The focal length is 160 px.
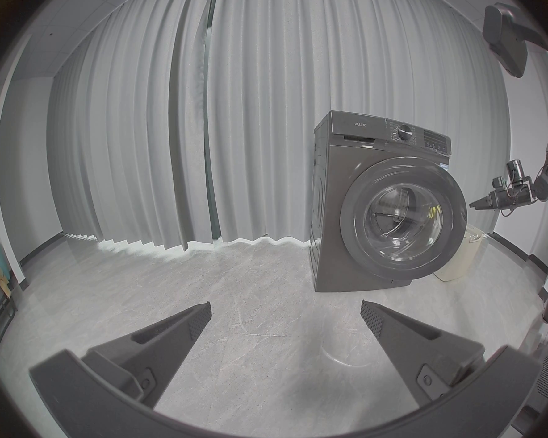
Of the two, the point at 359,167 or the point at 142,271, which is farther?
the point at 142,271

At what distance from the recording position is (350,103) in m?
0.879

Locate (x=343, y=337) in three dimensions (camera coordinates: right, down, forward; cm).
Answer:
(29.0, 50.1, 54.4)

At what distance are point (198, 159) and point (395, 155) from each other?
1.107 m

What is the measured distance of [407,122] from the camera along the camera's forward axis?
84.6 centimetres

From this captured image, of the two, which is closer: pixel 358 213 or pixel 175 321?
pixel 175 321

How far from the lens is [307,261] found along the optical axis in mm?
1072

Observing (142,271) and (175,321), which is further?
(142,271)

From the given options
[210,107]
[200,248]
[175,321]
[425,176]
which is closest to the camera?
[175,321]

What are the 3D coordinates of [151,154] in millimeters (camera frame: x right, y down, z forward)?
(-815, -435, 881)

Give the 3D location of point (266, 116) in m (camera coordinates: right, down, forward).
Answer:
(-0.051, -0.665, 0.945)

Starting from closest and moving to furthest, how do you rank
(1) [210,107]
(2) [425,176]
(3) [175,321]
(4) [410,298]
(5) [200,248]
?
(3) [175,321] → (2) [425,176] → (4) [410,298] → (1) [210,107] → (5) [200,248]

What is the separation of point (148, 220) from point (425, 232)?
5.814 ft

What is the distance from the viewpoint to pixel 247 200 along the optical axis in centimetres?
114.8

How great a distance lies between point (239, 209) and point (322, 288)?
0.789 meters

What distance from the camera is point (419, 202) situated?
557mm

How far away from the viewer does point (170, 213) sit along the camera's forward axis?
1.049 metres

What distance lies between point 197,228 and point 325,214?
1.008 m

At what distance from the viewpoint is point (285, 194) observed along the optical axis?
3.824 ft

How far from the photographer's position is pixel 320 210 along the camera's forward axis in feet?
2.283

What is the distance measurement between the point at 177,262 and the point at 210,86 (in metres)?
1.250

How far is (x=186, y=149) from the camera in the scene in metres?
0.970

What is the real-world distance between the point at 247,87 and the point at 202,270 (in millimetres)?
1243
